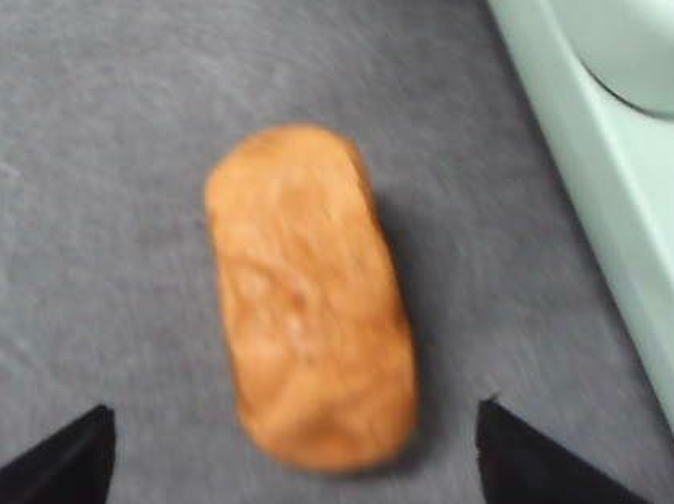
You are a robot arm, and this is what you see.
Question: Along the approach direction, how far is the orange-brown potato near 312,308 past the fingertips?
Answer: 6.0 cm.

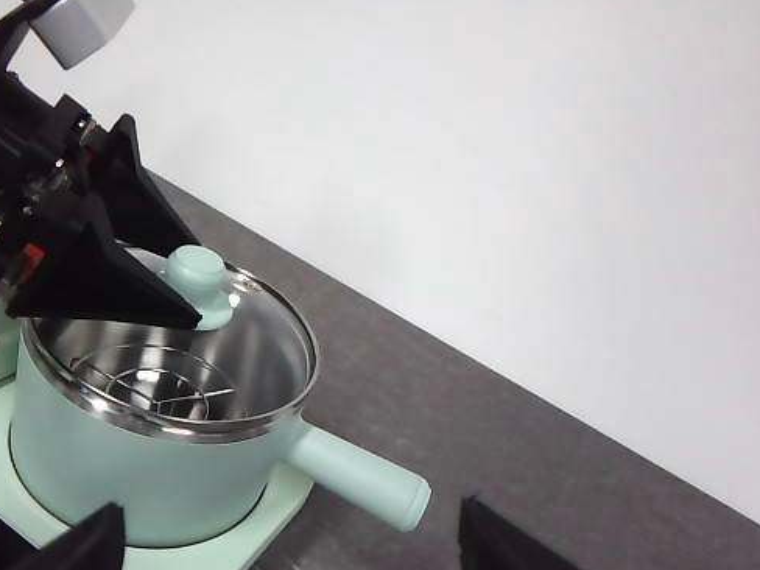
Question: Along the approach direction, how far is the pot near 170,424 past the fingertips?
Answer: 18.2 cm.

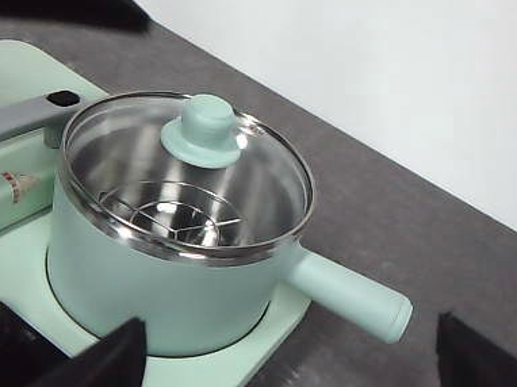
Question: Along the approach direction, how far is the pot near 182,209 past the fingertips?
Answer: 28.6 cm.

